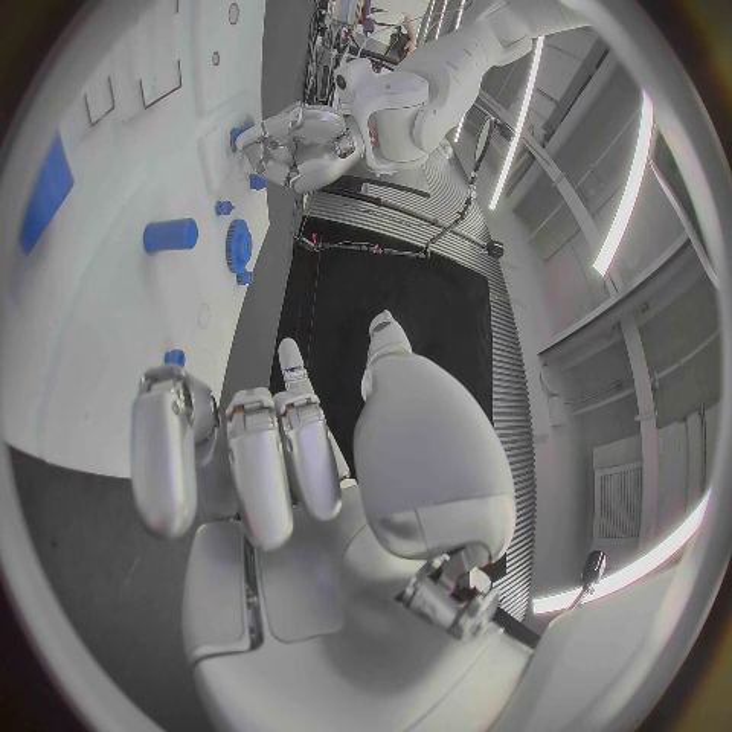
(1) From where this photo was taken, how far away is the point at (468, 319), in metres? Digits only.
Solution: 1.21
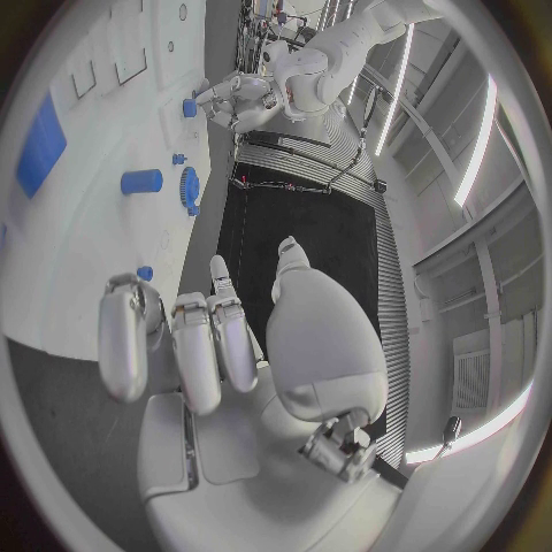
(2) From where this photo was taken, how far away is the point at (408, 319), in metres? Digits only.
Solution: 1.26
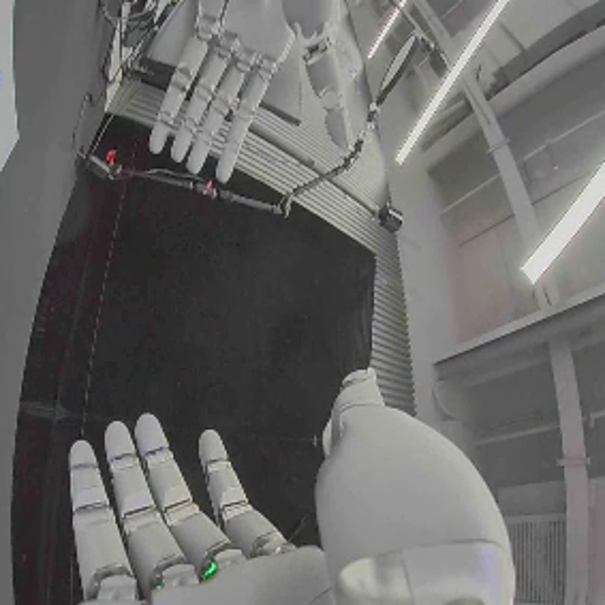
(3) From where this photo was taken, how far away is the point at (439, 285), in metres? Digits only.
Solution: 2.45
